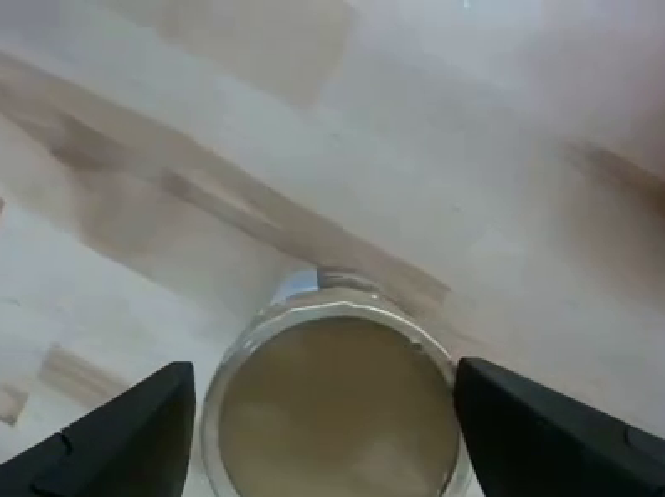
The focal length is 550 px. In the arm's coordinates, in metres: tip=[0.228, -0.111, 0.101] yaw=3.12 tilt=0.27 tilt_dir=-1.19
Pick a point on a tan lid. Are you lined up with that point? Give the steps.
Tan lid: at (335, 429)
Where the gripper would land: (340, 385)
Offset right in the image ≈ -0.001 m
Offset up in the image ≈ -0.010 m
Image right, in the arm's axes = (cos(yaw), sin(yaw)) = (cos(3.12), sin(3.12)) = (-1.000, 0.022)
Image up, in the arm's axes = (-sin(yaw), cos(yaw)) = (-0.022, -1.000)
Move = offset right × image right + offset up × image up = -0.001 × (-1.000, 0.022) + (-0.010) × (-0.022, -1.000) = (0.001, 0.010) m
Goal = tip + move = (0.228, -0.111) + (0.001, 0.010) = (0.229, -0.101) m
Distance to move = √(0.001² + 0.010²) = 0.010 m
Lined up (within 0.02 m)? 0.010 < 0.02, so yes
